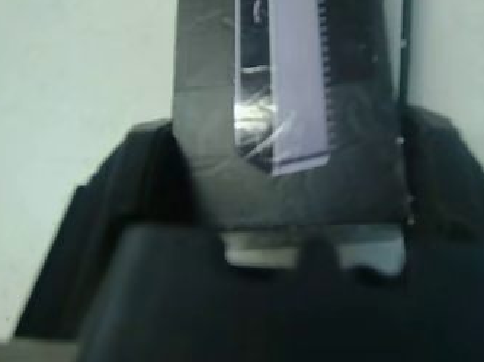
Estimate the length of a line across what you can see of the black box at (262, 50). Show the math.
Real size: about 5.1 cm
Edges: (176, 62), (382, 34)
Size in the image = sqrt((382 - 176)^2 + (62 - 34)^2) = 208 px
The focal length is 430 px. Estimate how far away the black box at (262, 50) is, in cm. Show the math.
Depth = focal length * real size / size in the image = 430 * 5.1 / 208 = 10.5 cm
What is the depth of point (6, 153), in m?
0.156
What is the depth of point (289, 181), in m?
0.093
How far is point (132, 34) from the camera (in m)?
0.180
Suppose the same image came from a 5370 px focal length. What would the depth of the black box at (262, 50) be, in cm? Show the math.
Depth = focal length * real size / size in the image = 5370 * 5.1 / 208 = 131.7 cm
